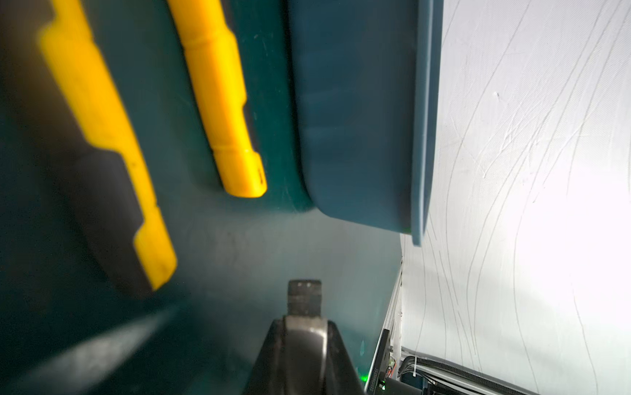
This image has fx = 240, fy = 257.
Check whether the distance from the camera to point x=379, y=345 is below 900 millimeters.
yes
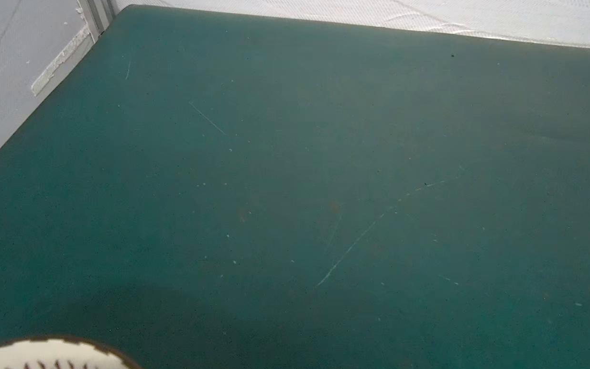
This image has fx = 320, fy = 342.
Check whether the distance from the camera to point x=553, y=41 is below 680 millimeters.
yes
